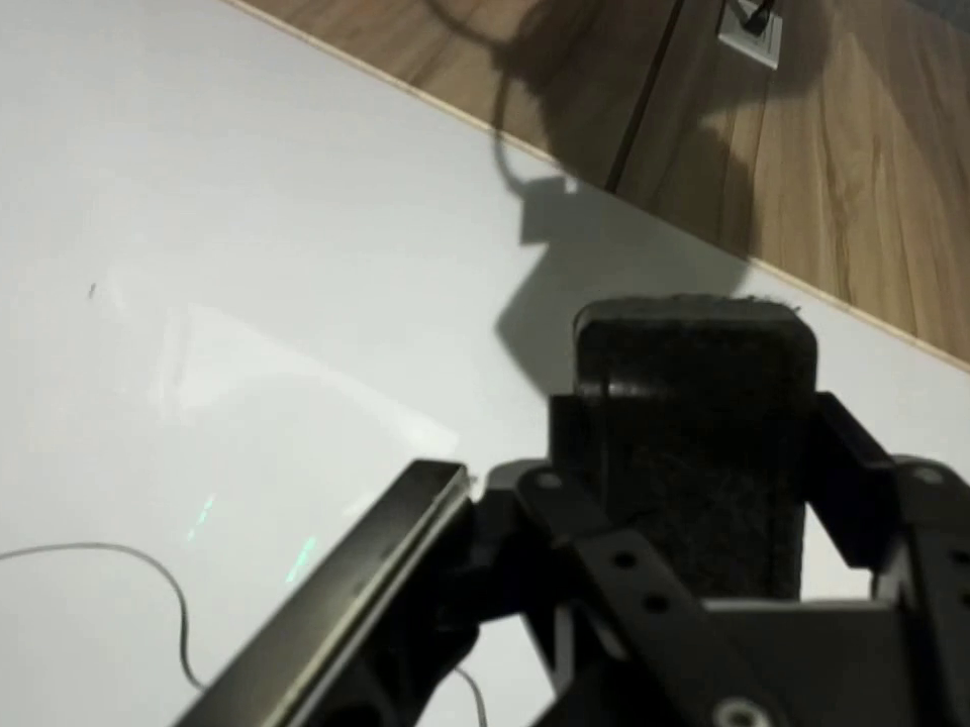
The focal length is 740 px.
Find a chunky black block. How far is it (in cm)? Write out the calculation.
Location: (703, 443)
Opposite edges: (550, 434), (802, 453)
Size in pixels = sqrt((802 - 550)**2 + (453 - 434)**2) = 253 px
True size ~ 5.4 cm
Distance = focal length * true size / size in pixels = 740 * 5.4 / 253 = 15.8 cm
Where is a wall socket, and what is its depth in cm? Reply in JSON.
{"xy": [761, 53], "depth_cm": 90.2}
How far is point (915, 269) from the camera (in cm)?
74.1
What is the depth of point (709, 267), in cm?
62.3
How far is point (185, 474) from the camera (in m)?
0.365
